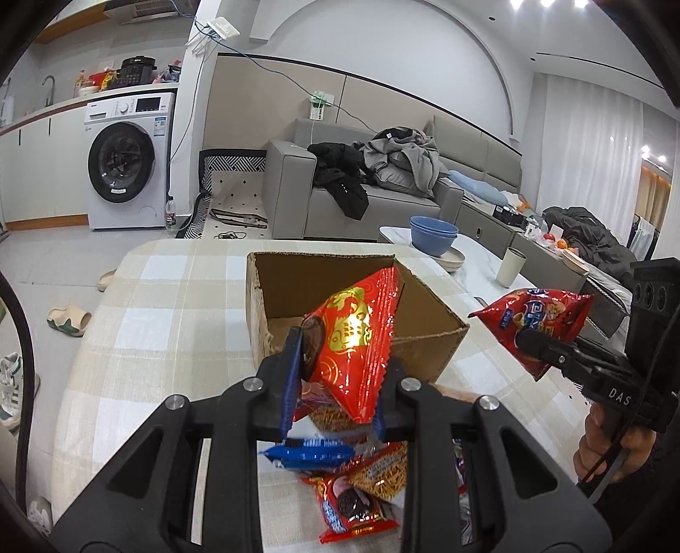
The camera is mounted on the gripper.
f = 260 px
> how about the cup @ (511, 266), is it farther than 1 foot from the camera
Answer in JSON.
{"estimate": true}
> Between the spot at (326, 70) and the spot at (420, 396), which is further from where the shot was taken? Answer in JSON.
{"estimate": "spot at (326, 70)"}
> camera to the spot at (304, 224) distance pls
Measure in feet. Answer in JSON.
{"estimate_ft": 5.6}
